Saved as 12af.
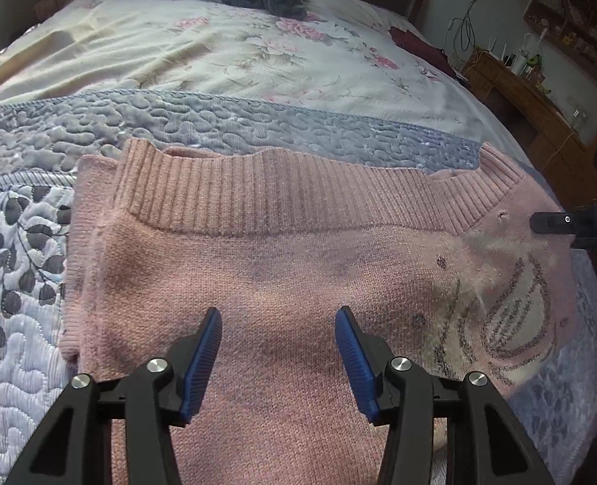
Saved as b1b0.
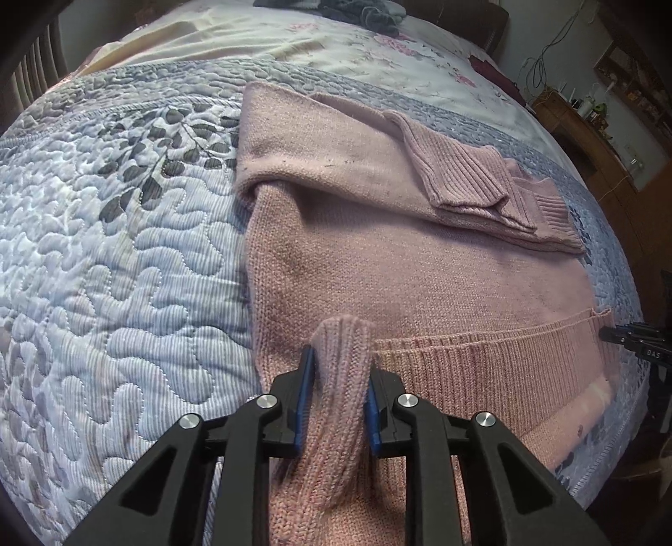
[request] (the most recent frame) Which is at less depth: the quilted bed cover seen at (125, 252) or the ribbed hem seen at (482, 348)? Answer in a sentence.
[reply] The quilted bed cover sits closer.
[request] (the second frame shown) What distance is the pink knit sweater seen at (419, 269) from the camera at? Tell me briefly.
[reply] Maybe 16.9 cm.
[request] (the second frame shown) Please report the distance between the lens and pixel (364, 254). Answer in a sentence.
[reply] Pixel (364, 254) sits about 16.0 cm away.
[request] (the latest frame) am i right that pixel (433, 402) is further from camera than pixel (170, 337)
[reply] yes
